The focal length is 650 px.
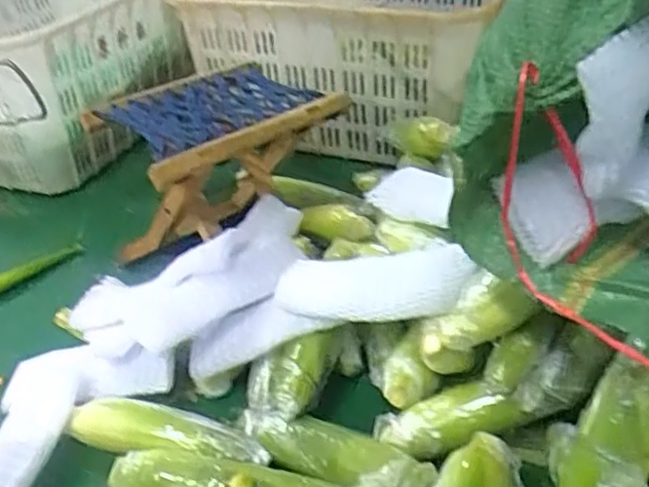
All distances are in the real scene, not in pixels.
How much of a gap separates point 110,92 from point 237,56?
8.96 inches

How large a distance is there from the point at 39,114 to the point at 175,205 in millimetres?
321

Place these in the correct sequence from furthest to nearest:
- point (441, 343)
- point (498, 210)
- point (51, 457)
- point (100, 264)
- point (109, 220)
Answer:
point (109, 220), point (100, 264), point (51, 457), point (441, 343), point (498, 210)

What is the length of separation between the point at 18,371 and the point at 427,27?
698 millimetres

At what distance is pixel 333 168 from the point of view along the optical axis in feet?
4.03

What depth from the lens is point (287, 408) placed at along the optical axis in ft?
2.11

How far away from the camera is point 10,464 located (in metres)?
0.65

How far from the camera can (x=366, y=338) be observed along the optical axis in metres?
0.75

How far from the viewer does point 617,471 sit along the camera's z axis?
49.8cm

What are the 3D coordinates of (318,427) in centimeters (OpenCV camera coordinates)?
(-0.6, 18.2, 64.3)

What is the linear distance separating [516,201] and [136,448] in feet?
1.42

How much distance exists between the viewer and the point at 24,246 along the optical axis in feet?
3.36

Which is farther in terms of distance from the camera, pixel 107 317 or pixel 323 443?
pixel 107 317

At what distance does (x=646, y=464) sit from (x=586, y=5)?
1.131 ft

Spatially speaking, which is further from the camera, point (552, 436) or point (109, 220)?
point (109, 220)

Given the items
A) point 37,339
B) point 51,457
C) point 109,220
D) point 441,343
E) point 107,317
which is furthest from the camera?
point 109,220

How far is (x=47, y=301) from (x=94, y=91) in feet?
1.26

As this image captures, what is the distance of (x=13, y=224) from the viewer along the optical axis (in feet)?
3.52

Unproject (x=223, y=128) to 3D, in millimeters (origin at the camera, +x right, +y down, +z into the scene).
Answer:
(-119, -137, 769)

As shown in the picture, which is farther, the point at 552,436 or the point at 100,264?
the point at 100,264

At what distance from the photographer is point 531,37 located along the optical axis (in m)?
0.40

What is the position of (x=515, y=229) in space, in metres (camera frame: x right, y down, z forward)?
(0.132, -0.010, 0.448)

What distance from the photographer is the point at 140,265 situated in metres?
0.97
